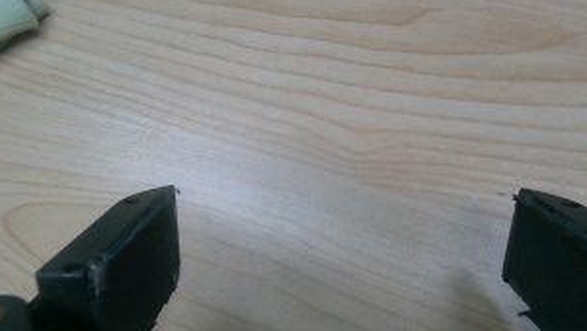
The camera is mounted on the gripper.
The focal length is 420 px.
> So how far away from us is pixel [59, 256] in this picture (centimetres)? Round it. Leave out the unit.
7
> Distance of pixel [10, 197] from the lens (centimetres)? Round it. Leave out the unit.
14
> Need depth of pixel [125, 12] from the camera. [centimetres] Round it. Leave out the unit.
19
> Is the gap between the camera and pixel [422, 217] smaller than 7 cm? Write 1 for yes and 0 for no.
0
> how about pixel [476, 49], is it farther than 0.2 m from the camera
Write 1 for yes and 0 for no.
0
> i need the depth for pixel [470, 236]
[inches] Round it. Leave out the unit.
5
